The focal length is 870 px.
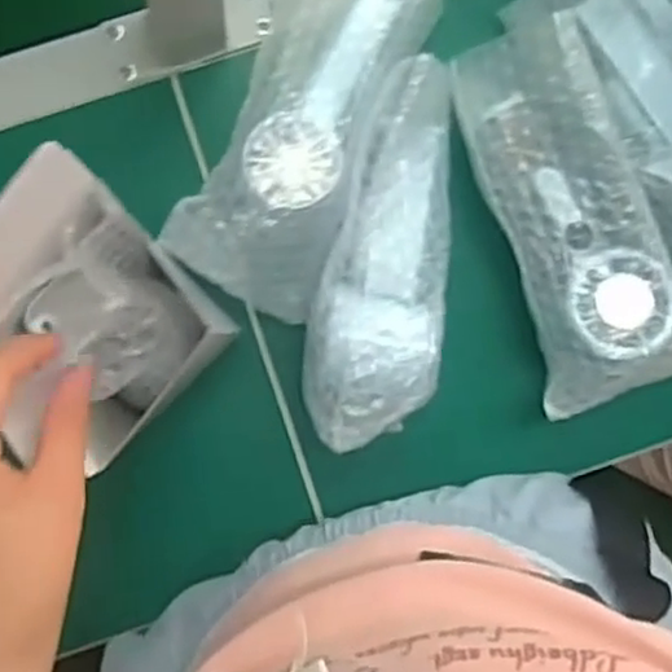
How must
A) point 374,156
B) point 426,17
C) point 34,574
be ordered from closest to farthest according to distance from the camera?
point 34,574
point 374,156
point 426,17

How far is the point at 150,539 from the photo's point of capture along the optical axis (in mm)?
497

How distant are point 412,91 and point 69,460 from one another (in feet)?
0.77

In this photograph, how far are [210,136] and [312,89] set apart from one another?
0.08 metres

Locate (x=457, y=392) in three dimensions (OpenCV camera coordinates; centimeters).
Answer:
(8.9, 4.1, 65.6)

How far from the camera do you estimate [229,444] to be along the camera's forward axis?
19.97 inches

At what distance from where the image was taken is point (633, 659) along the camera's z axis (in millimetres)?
305

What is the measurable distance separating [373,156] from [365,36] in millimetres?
74

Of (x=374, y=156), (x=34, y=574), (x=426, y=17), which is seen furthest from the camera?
(x=426, y=17)

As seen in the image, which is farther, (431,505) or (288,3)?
(288,3)

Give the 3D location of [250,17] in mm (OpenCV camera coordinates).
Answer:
(-51, -190, 505)

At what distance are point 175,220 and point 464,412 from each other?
0.30 m

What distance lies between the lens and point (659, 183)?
1.565 ft

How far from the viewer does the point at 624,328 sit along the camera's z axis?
461 mm

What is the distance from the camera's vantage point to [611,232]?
453 millimetres

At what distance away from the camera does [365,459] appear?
0.67 meters

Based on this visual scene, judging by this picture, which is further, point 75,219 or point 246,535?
point 246,535

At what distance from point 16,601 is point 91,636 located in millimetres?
214

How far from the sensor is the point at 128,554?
492 mm

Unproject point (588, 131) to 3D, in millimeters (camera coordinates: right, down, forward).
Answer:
(126, -103, 438)

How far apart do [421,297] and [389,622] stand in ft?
0.60

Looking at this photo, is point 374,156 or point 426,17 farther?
point 426,17

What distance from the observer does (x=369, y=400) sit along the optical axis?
1.457ft
